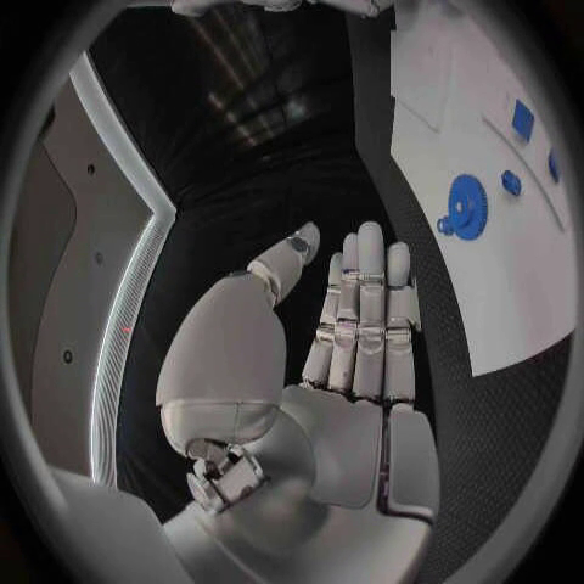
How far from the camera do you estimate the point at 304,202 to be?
97.7 cm

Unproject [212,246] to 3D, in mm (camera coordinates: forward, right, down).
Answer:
(1122, -607, -276)

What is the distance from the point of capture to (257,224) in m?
1.04

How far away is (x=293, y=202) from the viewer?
1.00 metres

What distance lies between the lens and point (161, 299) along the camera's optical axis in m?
1.18

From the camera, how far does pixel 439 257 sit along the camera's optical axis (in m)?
0.20

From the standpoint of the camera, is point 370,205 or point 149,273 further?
point 149,273

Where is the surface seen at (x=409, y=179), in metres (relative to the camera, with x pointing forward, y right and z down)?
(0.245, 0.217, -0.173)

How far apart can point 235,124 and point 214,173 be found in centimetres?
46.8

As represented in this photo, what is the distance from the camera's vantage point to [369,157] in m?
0.42

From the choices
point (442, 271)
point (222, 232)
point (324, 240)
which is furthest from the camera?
point (222, 232)

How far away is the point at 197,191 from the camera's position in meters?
1.38

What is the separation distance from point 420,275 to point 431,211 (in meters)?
0.10

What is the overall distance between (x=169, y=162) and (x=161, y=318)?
1.13 metres

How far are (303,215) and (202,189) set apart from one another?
112.0 cm

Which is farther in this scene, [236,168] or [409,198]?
[236,168]

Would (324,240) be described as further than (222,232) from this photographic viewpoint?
No

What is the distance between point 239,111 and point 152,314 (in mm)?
1492

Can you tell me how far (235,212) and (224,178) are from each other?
0.39 m

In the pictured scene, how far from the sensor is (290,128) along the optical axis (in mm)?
964

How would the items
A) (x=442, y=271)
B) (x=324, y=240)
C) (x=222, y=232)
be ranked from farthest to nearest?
(x=222, y=232) > (x=324, y=240) > (x=442, y=271)

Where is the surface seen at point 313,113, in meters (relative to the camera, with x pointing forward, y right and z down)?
(0.861, 0.121, -0.954)

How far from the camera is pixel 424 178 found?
7.84 inches
